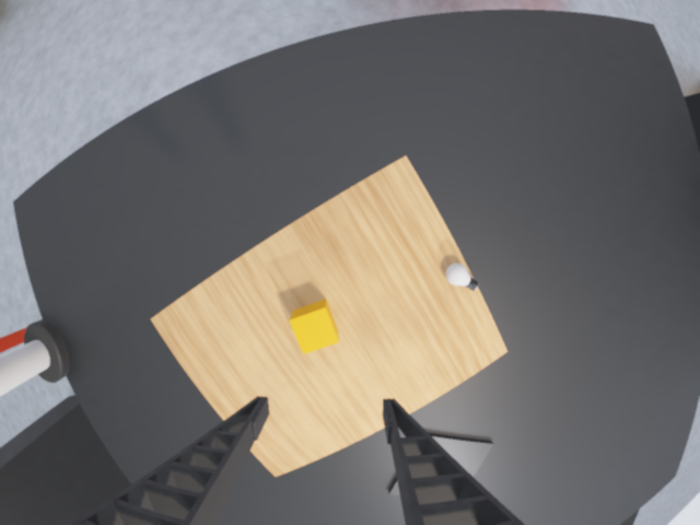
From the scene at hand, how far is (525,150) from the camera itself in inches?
12.54

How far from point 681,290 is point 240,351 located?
0.702 metres

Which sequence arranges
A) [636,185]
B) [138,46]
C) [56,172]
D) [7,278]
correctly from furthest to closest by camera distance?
[7,278], [138,46], [636,185], [56,172]

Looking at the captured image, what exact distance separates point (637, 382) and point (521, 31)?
565mm

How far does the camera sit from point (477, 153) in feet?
1.039

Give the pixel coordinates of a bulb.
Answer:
[461, 277]

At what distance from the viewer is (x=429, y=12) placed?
38.04 inches

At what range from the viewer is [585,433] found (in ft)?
1.233

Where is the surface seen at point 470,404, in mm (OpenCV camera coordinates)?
(146, 171, 352)

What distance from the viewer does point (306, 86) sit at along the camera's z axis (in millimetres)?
300

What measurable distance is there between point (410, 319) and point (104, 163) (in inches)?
15.50

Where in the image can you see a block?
(314, 326)

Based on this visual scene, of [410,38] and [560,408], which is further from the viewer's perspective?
[560,408]

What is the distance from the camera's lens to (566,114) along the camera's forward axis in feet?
1.035

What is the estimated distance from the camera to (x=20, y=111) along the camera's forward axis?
2.919ft

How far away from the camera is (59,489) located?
62.5 centimetres

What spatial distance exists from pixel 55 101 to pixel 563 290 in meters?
1.844

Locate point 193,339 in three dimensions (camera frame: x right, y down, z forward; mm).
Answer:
(-172, 85, 324)

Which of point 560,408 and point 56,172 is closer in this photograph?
point 56,172
